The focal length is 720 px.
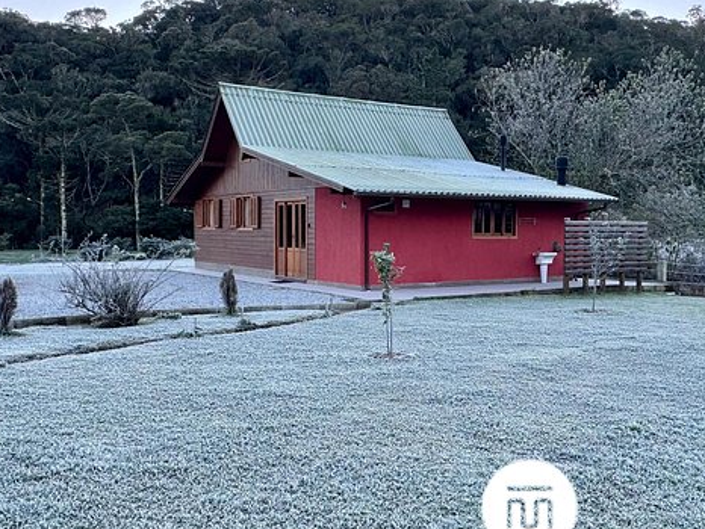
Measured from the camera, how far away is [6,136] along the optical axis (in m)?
34.5

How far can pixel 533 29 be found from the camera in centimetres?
3652

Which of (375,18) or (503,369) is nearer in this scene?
(503,369)

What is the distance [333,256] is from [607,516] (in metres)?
11.9

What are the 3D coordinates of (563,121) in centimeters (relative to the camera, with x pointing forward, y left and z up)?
(2326, -696, 472)

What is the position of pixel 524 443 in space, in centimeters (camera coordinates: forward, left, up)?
(400, -97, -101)

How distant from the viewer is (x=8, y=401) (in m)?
5.24

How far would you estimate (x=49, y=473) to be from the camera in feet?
12.2

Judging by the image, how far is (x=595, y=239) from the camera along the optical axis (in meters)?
13.7

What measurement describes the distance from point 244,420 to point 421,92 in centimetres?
3128

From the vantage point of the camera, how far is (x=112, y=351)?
7.53 meters

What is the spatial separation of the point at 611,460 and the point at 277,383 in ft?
9.33

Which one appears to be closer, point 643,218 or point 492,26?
point 643,218

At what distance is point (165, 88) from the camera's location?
3669 centimetres

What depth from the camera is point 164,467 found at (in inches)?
148

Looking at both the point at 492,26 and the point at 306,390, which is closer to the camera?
the point at 306,390

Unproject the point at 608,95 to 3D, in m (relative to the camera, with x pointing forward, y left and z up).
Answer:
(23.36, -8.53, 5.62)

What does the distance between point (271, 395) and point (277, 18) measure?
38.3 metres

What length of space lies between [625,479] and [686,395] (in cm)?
205

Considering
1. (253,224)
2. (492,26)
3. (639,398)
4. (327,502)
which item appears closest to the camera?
(327,502)

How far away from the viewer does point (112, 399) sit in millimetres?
5268

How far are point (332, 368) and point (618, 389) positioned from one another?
2.41 metres

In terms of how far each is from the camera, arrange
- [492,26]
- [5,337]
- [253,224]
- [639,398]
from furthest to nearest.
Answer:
[492,26] → [253,224] → [5,337] → [639,398]
